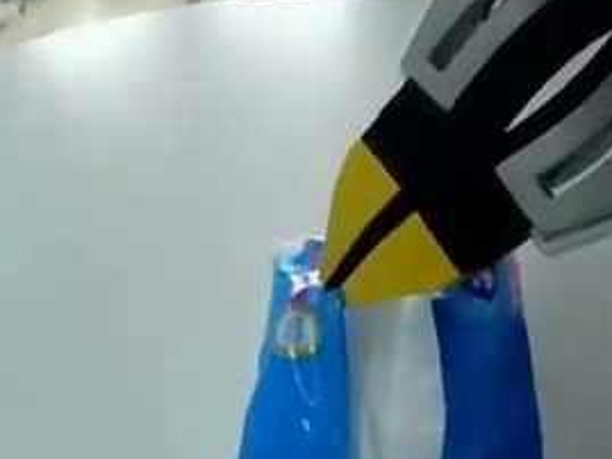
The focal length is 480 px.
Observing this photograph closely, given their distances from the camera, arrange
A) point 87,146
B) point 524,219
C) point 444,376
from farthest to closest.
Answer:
point 87,146
point 444,376
point 524,219

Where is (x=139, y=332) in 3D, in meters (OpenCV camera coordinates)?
(-0.081, 0.049, 0.221)

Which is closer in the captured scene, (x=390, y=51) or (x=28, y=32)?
(x=390, y=51)

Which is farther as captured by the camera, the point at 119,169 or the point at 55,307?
the point at 119,169

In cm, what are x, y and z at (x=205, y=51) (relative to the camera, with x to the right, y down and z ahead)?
(-8.9, -16.0, 40.3)

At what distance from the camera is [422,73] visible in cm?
11.9

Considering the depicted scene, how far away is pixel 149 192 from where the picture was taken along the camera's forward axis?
0.286 metres

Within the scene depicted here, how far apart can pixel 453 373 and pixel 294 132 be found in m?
0.208

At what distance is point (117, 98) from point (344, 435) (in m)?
0.339

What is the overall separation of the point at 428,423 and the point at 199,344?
0.121 metres

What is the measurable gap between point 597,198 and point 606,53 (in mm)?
33

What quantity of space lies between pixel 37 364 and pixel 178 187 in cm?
13.2

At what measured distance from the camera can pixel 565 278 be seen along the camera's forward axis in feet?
0.703

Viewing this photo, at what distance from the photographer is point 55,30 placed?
2713 mm

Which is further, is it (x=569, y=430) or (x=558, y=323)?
(x=558, y=323)

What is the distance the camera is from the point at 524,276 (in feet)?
0.714

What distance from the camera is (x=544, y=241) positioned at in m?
0.101

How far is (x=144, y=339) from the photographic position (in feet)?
0.714

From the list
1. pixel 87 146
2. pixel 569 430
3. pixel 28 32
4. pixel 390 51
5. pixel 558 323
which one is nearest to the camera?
pixel 569 430

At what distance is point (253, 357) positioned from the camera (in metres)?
0.206

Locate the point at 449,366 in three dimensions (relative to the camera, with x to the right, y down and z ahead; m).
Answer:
(0.043, 0.041, 0.136)

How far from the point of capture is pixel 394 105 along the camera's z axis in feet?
0.409

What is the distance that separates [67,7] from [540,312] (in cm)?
378.5
